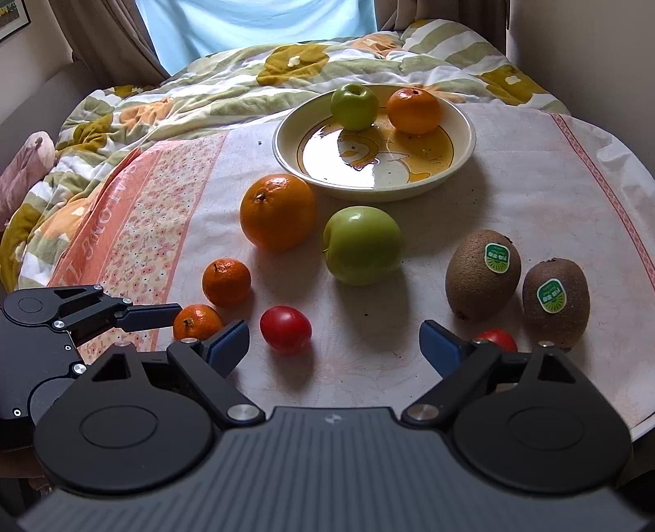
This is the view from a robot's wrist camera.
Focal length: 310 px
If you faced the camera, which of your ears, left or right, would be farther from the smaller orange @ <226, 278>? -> Left.
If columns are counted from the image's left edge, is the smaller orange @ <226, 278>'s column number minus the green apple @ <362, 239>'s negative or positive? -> Negative.
